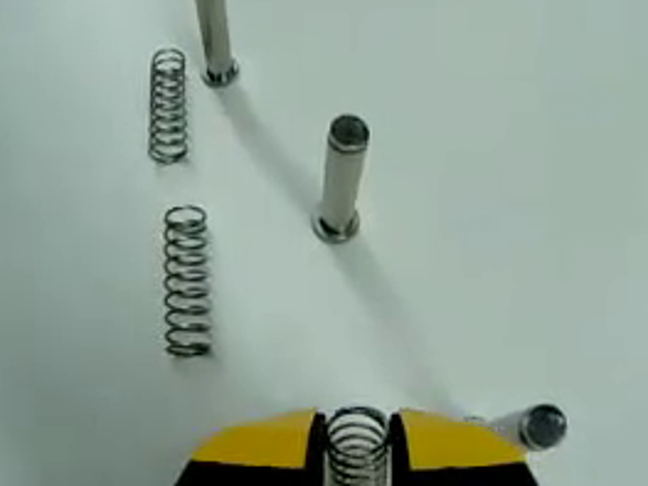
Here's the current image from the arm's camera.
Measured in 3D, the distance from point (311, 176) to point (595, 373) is 5.2 inches.
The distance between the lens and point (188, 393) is 6.5 inches.
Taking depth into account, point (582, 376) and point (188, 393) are 5.5 inches apart.
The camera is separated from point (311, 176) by 7.9 inches.
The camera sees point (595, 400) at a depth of 6.6 inches.
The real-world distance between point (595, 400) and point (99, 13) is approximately 11.4 inches.
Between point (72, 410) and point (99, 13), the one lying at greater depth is point (99, 13).
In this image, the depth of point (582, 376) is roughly 6.8 inches.
